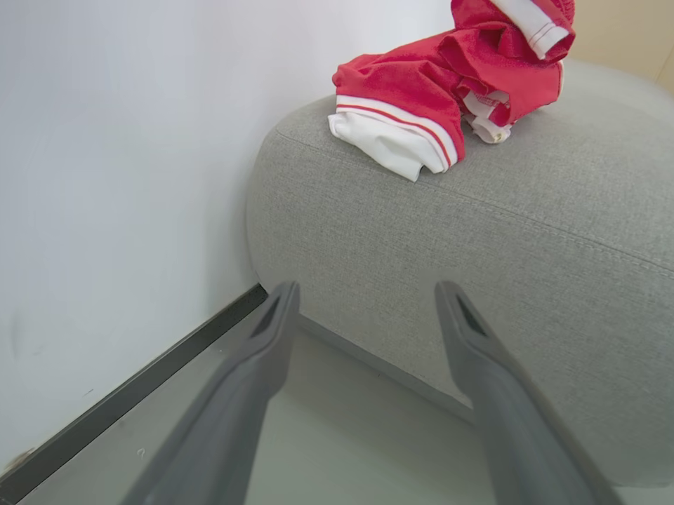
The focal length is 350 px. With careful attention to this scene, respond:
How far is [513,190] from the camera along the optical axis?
26.7 cm

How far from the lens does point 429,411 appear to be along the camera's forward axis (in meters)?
0.472

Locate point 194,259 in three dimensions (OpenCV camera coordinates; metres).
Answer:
(-0.184, 0.008, 0.470)

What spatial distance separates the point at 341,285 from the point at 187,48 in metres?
0.279

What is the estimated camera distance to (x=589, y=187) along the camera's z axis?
0.840ft

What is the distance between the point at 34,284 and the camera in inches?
12.96

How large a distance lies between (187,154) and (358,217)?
0.211m

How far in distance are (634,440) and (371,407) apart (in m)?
0.301

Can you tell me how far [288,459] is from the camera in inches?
16.67

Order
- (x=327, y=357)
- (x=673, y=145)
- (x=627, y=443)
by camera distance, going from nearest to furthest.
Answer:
(x=627, y=443) < (x=673, y=145) < (x=327, y=357)

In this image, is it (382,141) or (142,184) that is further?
(142,184)

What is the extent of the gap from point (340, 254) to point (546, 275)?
0.187 m

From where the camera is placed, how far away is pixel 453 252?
28.4 centimetres

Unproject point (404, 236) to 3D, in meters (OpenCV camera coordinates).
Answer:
(0.060, -0.014, 0.304)

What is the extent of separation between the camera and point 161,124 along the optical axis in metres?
0.357

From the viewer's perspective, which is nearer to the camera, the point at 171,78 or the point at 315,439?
the point at 171,78

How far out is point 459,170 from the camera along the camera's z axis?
287mm
